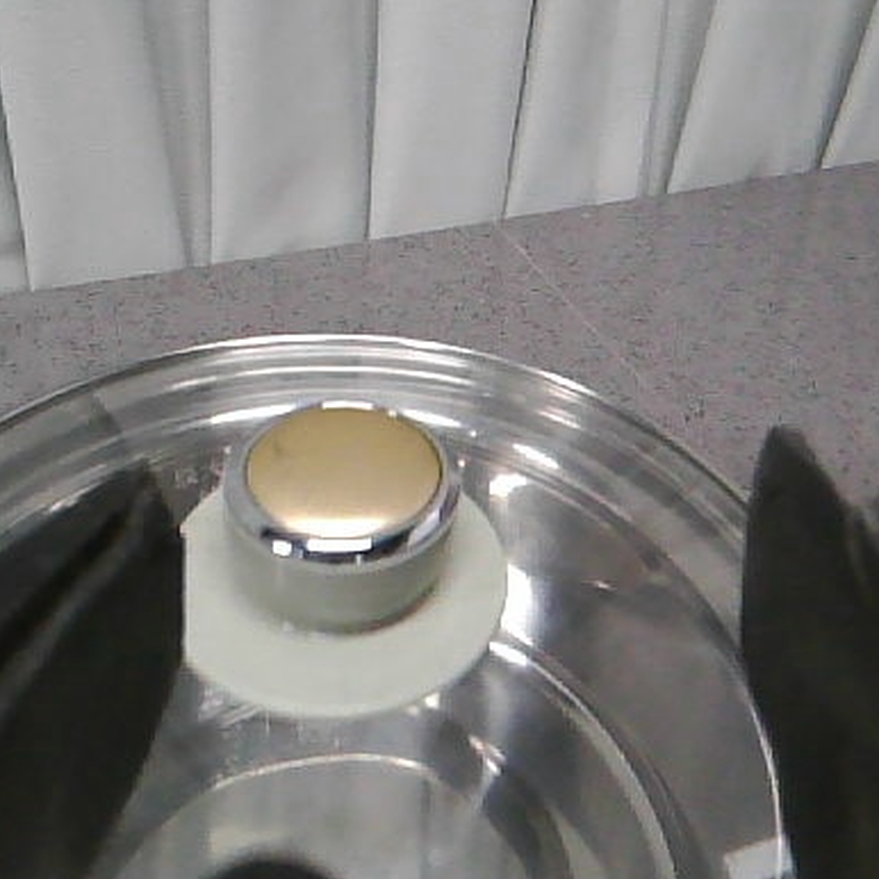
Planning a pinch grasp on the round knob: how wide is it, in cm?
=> Approximately 4.2 cm
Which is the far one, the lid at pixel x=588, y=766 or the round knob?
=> The lid
